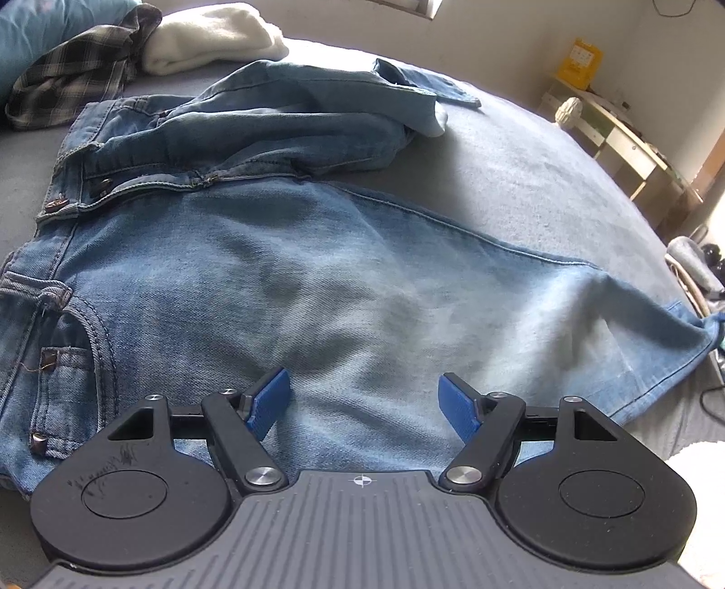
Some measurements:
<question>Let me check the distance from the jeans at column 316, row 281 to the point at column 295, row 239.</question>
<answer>30 mm</answer>
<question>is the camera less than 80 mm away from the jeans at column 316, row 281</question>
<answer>no</answer>
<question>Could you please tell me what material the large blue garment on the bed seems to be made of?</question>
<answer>Denim fabric</answer>
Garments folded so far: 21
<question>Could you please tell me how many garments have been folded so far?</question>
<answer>21 garments</answer>
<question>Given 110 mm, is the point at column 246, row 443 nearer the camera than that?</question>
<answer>yes</answer>
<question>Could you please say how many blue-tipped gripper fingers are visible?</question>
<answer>There are two blue-tipped gripper fingers.</answer>
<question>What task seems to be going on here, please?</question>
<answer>The gripper seems to be folding or straightening a pair of jeans on a bed.</answer>
